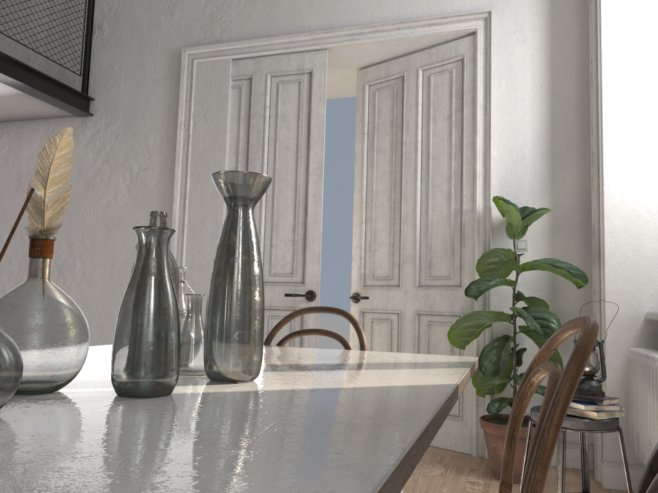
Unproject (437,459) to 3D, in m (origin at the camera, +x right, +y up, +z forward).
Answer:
(0.66, -1.28, 3.49)

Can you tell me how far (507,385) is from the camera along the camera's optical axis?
3592mm

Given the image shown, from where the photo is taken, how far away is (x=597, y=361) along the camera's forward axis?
228cm

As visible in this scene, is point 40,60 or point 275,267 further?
point 40,60

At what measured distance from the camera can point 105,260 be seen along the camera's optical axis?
182 inches

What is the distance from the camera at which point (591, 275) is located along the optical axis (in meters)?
3.51

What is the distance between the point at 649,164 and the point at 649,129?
20 cm

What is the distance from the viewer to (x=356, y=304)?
4347 millimetres

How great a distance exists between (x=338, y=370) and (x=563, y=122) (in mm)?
3001

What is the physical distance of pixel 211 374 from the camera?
3.34ft

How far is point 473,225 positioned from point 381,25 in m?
1.57

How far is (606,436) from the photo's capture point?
3077mm

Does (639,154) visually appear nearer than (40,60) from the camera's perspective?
Yes

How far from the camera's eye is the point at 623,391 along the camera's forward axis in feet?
10.1

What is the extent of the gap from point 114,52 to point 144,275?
15.0ft

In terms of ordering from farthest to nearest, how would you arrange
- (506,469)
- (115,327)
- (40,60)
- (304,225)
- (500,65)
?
(40,60), (304,225), (500,65), (506,469), (115,327)

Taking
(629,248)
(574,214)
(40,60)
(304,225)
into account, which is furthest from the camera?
(40,60)

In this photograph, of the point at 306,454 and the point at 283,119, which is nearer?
the point at 306,454

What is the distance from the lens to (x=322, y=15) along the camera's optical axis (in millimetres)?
4246

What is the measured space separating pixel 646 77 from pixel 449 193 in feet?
4.37

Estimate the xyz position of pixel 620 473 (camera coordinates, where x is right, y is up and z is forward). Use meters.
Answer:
(1.54, -1.18, 3.02)

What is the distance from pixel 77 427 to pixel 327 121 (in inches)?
1744

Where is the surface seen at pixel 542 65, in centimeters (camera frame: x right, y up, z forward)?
(139, 122, 372)
